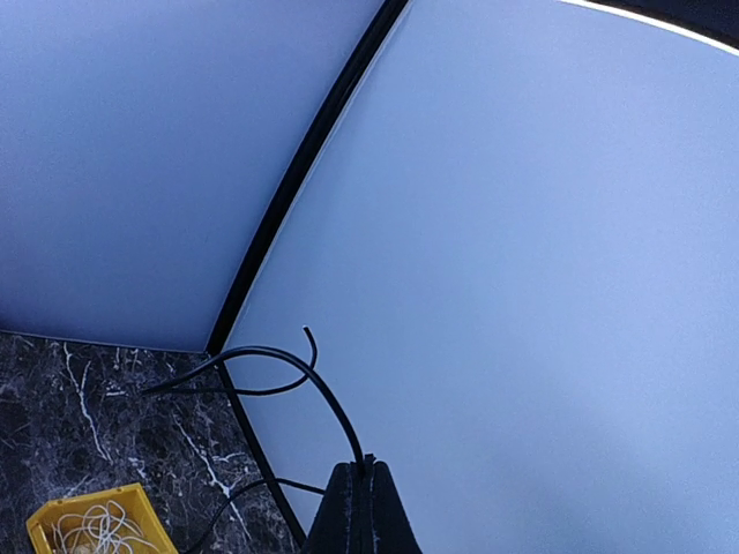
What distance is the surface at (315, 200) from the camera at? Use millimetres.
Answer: 743 mm
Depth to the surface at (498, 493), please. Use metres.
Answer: 0.399 m
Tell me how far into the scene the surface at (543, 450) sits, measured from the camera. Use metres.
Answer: 0.374 m
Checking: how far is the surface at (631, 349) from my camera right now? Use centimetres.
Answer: 32.9 cm
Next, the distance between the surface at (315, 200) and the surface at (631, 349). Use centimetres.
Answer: 58.8 cm
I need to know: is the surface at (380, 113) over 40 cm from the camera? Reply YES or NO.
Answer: YES
